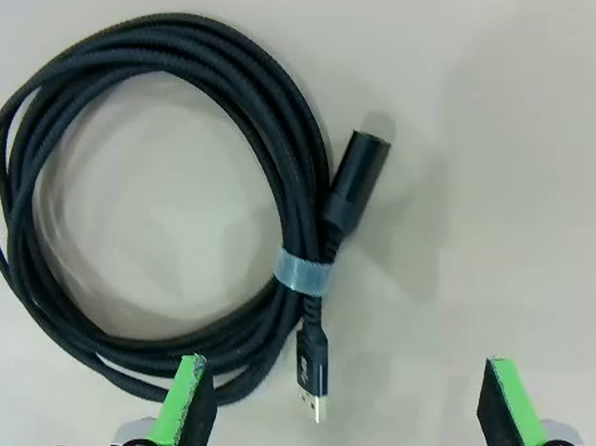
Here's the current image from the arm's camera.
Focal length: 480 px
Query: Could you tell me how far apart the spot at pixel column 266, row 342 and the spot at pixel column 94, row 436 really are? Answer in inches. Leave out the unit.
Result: 4.7
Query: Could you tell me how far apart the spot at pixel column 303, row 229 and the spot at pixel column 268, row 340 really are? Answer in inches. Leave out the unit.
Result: 1.7
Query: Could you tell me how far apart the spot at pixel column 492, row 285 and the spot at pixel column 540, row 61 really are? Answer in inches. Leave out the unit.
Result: 3.1
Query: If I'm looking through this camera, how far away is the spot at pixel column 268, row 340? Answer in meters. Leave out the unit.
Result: 0.164
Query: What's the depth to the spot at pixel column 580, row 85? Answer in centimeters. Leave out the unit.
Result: 13.8
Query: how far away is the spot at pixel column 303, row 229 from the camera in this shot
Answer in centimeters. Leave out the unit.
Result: 14.9
